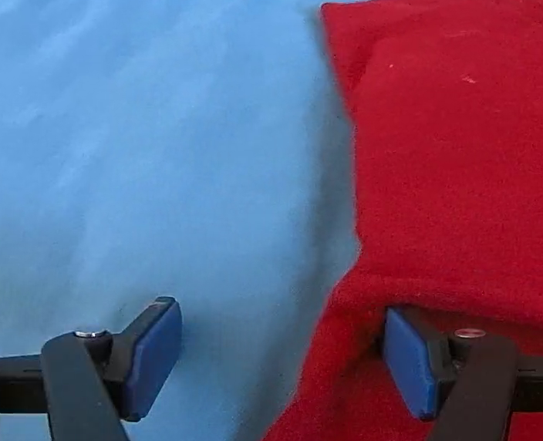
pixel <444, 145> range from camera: 0.165 metres.
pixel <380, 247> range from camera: 0.150 metres.
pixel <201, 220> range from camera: 0.170 metres.
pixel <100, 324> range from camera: 0.152 metres.
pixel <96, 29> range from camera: 0.227 metres.
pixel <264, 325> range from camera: 0.151 metres.
